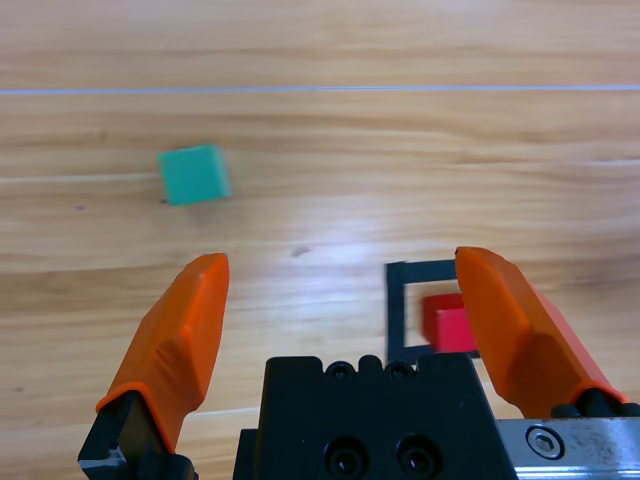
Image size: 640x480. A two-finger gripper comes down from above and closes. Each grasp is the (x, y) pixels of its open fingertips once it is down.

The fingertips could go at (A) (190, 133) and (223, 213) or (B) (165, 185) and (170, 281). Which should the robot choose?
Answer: A

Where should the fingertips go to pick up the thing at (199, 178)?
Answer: [[159, 183], [238, 169]]

